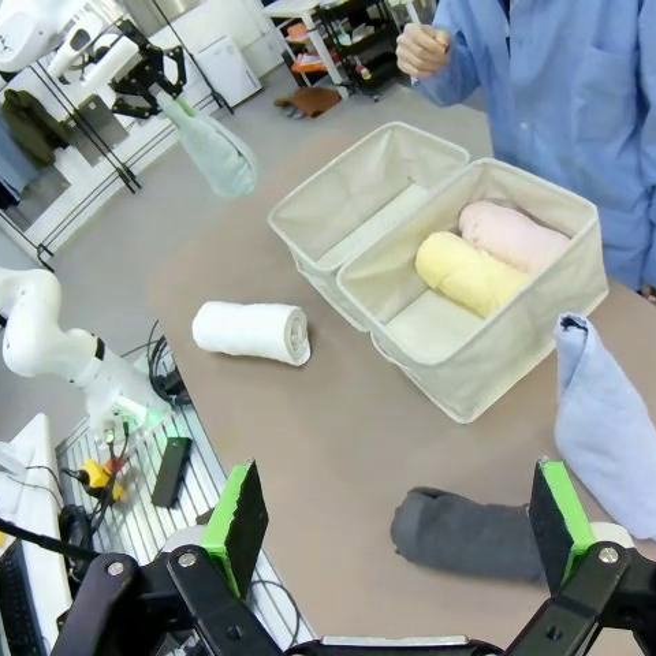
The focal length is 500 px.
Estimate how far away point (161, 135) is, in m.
3.77
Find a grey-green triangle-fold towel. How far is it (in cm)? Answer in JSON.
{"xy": [215, 146], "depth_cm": 63.0}
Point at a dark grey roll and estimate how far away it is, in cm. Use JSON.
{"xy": [468, 533], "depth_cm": 46.2}
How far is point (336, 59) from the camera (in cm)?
289.4
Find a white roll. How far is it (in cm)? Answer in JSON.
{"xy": [252, 332], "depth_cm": 73.8}
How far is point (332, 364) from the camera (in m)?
0.74
